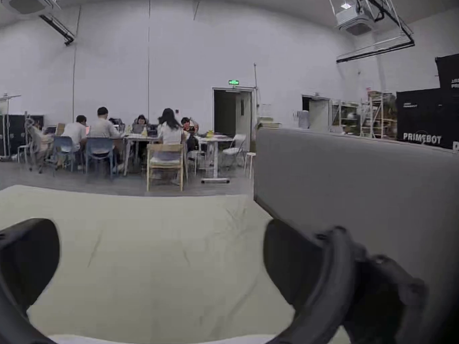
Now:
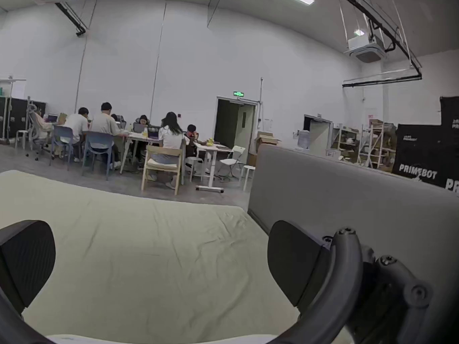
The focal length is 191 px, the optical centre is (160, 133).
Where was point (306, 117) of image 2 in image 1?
[304, 97]
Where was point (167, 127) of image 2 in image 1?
[165, 124]
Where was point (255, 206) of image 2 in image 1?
[260, 192]
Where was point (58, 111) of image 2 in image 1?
[56, 121]
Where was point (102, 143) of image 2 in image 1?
[103, 148]
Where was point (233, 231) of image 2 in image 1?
[240, 221]
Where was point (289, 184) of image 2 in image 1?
[290, 165]
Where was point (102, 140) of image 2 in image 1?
[102, 145]
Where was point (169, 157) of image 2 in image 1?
[171, 154]
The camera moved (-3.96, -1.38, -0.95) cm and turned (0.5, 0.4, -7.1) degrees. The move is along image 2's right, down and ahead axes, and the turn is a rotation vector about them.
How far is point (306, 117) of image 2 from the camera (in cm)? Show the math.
In image 1: (304, 97)
Lens distortion: too large to triangulate
Depth ≈ 624.6 cm
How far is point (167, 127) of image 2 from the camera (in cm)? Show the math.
In image 1: (165, 124)
Lens distortion: small
Corrected for the turn = (165, 124) rotated by (-0.5, -0.4, 7.1) degrees = (165, 126)
Shift in x = 165 - 167 = -2 px, too small to triangulate
Depth ≈ 304.4 cm
